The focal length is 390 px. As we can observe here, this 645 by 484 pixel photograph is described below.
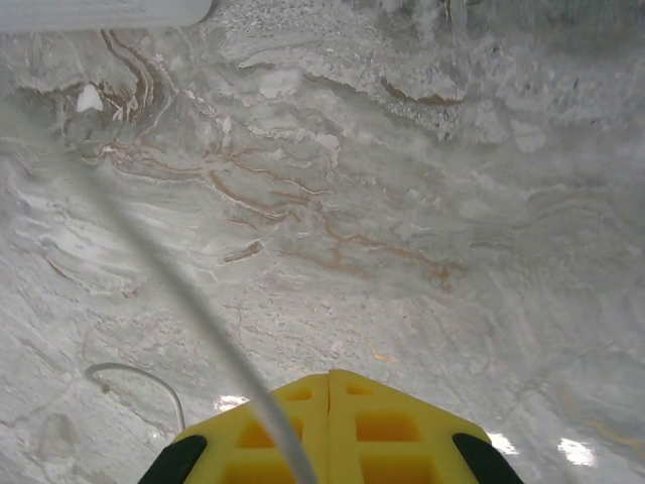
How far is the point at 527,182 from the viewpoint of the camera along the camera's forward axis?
0.17 metres

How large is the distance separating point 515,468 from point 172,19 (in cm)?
28.9

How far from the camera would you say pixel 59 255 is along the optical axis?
25.5 centimetres

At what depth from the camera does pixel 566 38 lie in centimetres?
16.6

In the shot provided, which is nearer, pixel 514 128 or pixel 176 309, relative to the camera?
pixel 514 128

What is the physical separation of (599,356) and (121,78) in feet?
0.96

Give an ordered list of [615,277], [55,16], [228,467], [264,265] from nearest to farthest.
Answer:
[228,467], [615,277], [264,265], [55,16]

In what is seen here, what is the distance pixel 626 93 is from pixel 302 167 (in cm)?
14.3

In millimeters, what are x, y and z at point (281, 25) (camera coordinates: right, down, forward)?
(-22, -115, 208)

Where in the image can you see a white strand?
[182, 287]

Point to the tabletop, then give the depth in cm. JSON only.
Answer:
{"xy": [454, 202], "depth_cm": 18.0}

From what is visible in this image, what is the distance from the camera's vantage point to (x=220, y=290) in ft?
0.71

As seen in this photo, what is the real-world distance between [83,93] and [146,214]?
9.5 cm

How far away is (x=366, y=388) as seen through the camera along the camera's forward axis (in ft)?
0.27

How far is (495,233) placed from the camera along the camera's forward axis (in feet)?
0.57

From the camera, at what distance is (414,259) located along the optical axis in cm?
18.5

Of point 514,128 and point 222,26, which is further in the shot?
point 222,26

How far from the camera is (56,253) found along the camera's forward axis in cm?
25.6

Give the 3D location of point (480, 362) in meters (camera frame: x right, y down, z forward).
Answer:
(0.070, 0.054, 0.175)
